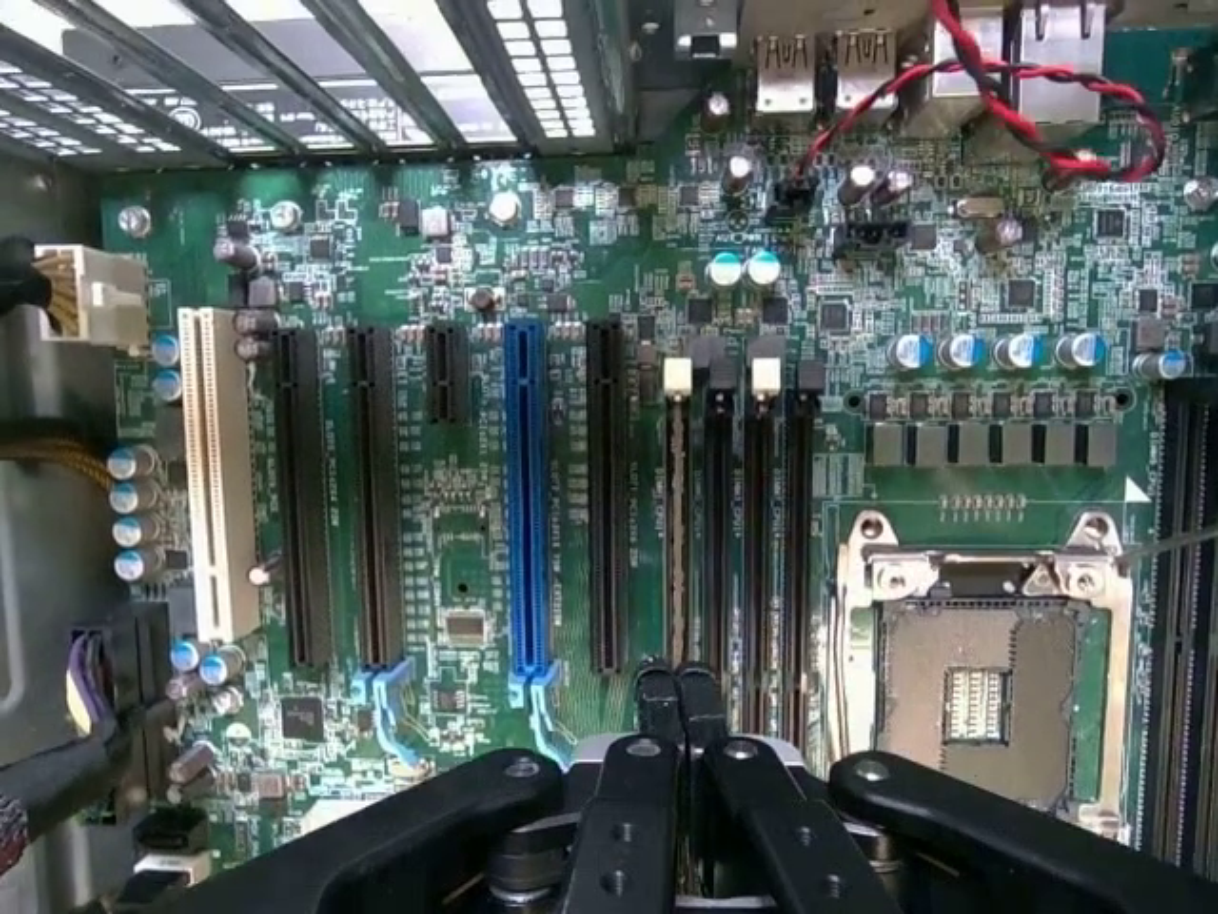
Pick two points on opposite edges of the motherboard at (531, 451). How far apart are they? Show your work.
Actual span ≈ 26.7 cm
Opposite edges: (132, 462), (1163, 436)
Span in the image = sqrt((1163 - 132)^2 + (462 - 436)^2) = 1031 px
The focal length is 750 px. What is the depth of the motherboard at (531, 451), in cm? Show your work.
Depth = focal length * actual span / span in the image = 750 * 26.7 / 1031 = 19.4 cm
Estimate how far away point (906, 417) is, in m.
0.190
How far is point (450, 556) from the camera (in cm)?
20.2
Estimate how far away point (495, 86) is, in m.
0.147
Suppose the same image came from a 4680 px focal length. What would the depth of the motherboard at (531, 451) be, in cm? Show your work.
Depth = focal length * actual span / span in the image = 4680 * 26.7 / 1031 = 121.2 cm
